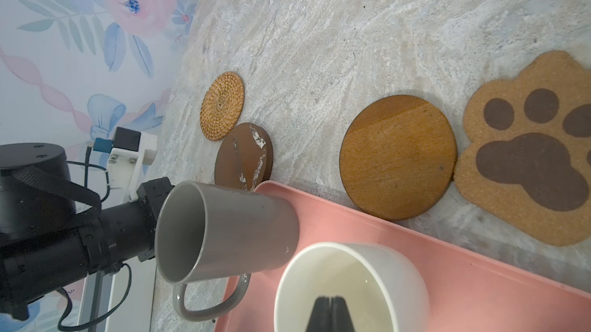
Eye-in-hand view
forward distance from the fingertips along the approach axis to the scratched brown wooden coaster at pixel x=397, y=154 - 159 mm
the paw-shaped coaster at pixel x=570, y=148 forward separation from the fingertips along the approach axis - 102 mm
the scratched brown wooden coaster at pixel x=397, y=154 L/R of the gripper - right
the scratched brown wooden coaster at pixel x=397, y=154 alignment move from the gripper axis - 64 mm right, 22 mm down
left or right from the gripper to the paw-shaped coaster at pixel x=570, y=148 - right
